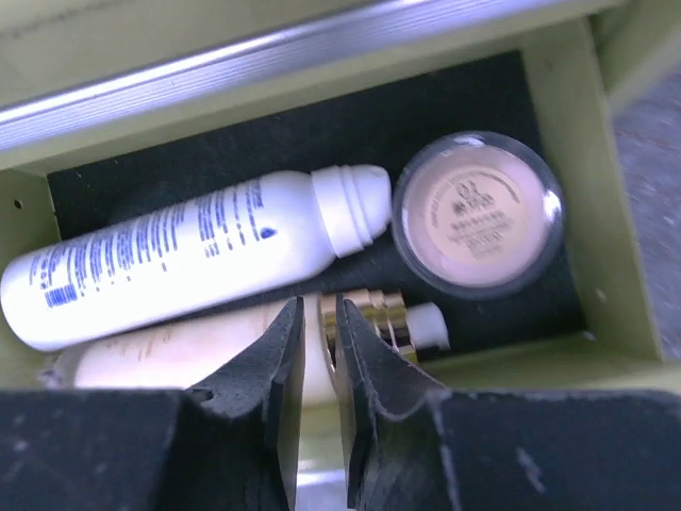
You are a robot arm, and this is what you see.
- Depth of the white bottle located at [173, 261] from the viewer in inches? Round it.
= 7
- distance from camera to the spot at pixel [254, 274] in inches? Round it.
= 7
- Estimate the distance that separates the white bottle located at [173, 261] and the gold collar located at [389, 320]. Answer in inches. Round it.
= 3
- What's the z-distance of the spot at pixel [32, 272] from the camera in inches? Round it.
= 7
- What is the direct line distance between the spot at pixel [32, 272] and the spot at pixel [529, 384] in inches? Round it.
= 7
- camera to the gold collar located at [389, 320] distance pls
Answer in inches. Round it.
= 7
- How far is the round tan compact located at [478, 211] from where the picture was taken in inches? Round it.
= 7
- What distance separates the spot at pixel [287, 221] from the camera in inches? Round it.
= 6
